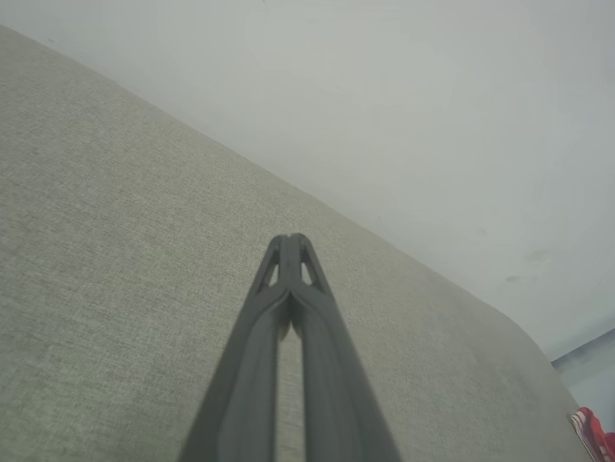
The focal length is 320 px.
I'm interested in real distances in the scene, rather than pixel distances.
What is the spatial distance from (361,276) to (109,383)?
10.30 inches

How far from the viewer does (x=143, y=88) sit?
0.533 m

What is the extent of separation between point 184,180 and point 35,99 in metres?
0.143

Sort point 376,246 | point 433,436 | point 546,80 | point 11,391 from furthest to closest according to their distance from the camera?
point 546,80 → point 376,246 → point 433,436 → point 11,391

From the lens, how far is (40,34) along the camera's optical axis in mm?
476

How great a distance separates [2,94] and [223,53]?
0.339 m

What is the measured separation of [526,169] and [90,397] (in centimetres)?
78.6

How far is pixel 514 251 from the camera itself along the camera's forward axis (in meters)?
0.788

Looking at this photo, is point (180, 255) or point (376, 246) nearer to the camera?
point (180, 255)

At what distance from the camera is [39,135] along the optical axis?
233 mm

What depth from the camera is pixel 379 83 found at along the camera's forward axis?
54.2 cm

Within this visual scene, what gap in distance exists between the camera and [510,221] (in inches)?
28.85

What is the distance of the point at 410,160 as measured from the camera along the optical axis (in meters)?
0.632

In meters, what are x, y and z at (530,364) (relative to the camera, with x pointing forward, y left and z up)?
(0.489, -0.350, -0.209)

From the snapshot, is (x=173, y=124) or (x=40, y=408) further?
(x=173, y=124)

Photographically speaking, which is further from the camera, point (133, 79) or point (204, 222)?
point (133, 79)

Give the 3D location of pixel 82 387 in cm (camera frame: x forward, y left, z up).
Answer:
(14.7, 10.7, -7.5)

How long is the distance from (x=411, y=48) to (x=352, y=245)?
357 mm

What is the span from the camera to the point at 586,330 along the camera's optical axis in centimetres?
100.7

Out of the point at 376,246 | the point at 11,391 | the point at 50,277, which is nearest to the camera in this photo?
the point at 11,391

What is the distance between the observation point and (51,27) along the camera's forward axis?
0.474 meters

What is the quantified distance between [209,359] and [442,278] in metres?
0.430

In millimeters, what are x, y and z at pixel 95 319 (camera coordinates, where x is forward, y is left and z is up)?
(169, 115, -48)
